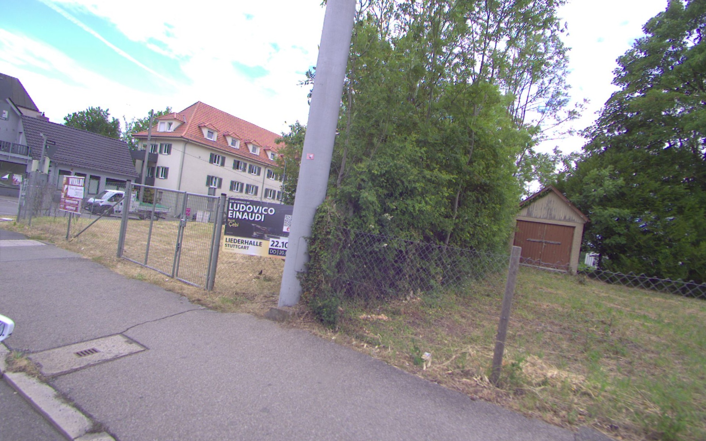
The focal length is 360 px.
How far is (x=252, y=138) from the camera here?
5581 centimetres

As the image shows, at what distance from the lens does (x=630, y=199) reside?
49.3 feet

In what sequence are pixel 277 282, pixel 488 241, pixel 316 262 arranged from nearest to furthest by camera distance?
pixel 316 262 < pixel 277 282 < pixel 488 241

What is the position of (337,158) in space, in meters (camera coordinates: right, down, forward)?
(-0.32, -1.27, 6.69)

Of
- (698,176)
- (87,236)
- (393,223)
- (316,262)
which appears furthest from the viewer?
(698,176)

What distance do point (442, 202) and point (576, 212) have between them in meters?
12.4

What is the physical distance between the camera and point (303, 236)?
15.2 feet

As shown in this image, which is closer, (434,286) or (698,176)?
(434,286)

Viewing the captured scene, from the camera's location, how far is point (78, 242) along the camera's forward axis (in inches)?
345

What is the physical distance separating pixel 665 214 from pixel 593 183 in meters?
2.82

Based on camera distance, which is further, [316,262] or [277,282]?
[277,282]

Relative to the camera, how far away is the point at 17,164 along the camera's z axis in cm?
3099

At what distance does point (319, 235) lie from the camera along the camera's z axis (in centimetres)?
461

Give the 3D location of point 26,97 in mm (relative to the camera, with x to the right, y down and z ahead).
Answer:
(-43060, -16842, 47633)

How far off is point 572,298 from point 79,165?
41.4 meters

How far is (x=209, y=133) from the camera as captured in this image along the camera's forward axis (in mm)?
48186

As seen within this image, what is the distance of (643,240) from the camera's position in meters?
14.6

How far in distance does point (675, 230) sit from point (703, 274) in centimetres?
223

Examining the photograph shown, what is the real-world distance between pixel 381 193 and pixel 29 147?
3896 cm

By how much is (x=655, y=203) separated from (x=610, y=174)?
1997 millimetres

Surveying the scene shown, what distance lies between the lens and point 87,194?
844 cm

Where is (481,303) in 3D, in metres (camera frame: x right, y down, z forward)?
(2.47, 1.37, 7.04)

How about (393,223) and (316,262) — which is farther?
(393,223)
